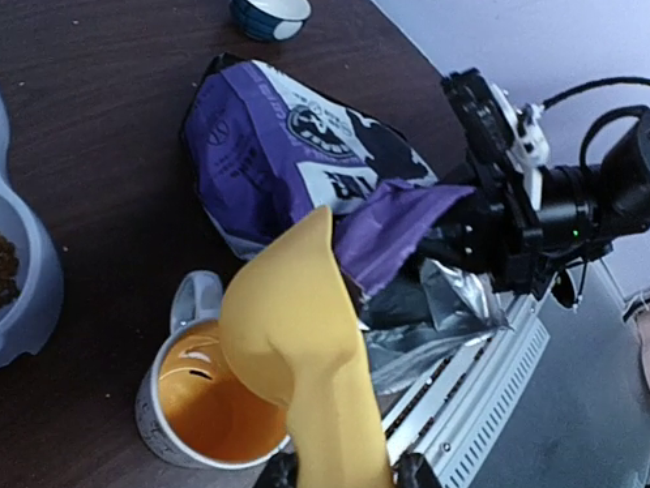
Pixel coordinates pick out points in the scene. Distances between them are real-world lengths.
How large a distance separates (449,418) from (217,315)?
0.304 metres

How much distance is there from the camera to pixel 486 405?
0.468m

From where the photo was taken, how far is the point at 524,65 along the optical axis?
29.34 inches

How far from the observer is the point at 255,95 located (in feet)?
1.067

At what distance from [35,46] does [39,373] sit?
0.360 m

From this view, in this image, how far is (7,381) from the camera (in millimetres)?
259

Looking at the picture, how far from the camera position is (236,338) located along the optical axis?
0.460 ft

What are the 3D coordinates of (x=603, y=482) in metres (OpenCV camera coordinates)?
(0.419, 0.363, 0.506)

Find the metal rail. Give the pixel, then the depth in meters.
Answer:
[487,390], 0.479 meters

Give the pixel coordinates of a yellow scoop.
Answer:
[304, 325]

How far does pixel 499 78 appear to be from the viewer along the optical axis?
79.0 centimetres

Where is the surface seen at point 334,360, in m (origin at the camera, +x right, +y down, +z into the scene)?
(0.002, 0.031, 0.114)

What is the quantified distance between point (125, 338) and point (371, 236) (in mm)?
216

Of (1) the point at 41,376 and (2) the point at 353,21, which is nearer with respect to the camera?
(1) the point at 41,376

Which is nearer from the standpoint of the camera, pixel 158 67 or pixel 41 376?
pixel 41 376

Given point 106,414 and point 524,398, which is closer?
point 106,414

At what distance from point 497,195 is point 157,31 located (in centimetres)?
46.3

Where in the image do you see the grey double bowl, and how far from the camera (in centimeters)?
(43, 312), 27.5 centimeters

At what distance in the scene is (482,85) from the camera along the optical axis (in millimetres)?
218

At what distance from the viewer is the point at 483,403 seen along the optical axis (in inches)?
18.36
